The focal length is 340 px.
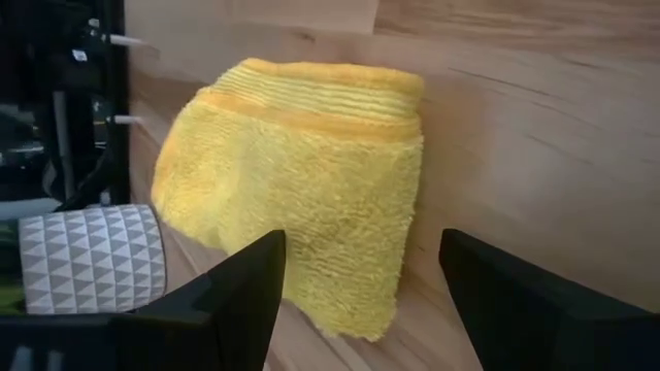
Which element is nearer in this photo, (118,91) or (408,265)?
(408,265)

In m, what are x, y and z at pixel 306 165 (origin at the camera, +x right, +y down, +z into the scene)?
(-0.009, -0.008, 0.115)

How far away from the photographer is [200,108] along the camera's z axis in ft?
0.52

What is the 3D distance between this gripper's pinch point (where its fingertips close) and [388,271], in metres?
0.01

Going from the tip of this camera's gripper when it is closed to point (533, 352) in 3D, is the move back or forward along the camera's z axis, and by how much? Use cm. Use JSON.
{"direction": "back", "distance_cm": 4.5}

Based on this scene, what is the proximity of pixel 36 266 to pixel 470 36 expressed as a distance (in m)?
0.42

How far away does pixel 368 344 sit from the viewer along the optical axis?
0.468ft

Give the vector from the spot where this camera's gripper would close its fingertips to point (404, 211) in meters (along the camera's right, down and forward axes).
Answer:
(0.012, -0.011, 0.000)

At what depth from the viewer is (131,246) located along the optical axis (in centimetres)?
38.1

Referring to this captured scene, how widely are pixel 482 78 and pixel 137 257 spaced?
0.41 metres

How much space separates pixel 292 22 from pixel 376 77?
0.07m

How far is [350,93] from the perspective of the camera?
0.11 meters

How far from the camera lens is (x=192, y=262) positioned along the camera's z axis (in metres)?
0.32

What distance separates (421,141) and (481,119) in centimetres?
1.9

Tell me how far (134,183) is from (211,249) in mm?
298

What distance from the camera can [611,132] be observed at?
0.248 ft

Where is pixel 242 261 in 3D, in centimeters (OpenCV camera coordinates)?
(-2.2, 1.8, 8.1)

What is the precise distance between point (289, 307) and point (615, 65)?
0.567 ft

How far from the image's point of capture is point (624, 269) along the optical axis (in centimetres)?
7.6

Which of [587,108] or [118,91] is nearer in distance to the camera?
[587,108]

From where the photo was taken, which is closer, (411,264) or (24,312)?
(411,264)

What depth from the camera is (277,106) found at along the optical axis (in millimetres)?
133

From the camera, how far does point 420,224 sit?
11.7cm

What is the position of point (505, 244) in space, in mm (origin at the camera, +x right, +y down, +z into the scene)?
(49, 16, 96)

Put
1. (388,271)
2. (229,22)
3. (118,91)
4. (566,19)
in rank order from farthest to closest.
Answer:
(118,91) > (229,22) > (388,271) > (566,19)

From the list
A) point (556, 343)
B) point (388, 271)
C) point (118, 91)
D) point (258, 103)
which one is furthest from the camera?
point (118, 91)

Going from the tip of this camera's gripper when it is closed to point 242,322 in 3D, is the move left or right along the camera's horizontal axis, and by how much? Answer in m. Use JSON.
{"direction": "left", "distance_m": 0.030}
